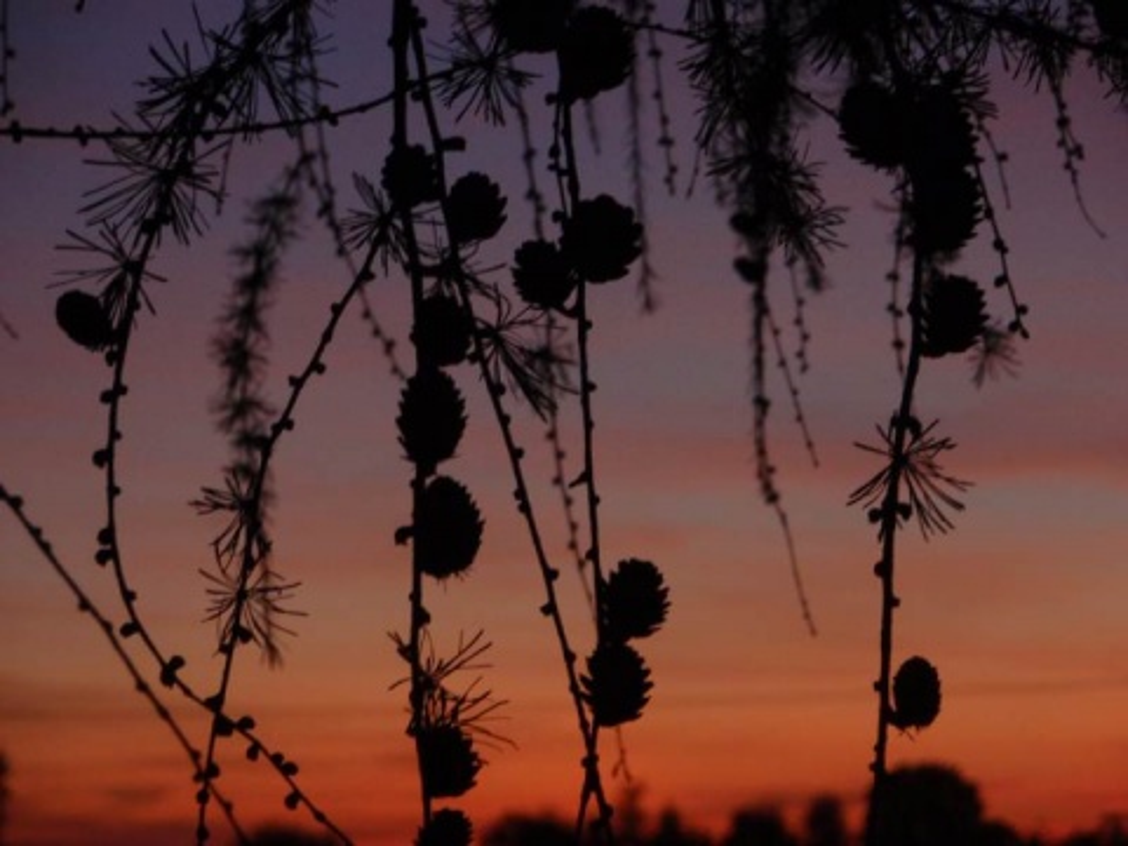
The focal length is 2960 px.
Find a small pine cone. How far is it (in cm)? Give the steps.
Pixel: (447, 529)
Endpoints: (445, 576), (447, 478)
Size in the image = √((447 - 445)² + (576 - 478)²) = 98 px
Actual size ≈ 2.9 cm
Depth = focal length × actual size / size in the image = 2960 × 2.9 / 98 = 87.6 cm
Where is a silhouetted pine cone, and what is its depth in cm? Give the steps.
Pixel: (431, 419)
Endpoints: (428, 473), (433, 370)
Size in the image = √((433 - 428)² + (473 - 370)²) = 103 px
Actual size ≈ 3.0 cm
Depth = focal length × actual size / size in the image = 2960 × 3.0 / 103 = 86.2 cm
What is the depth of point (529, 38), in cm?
95.2
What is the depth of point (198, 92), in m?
0.974
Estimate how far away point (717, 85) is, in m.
1.082
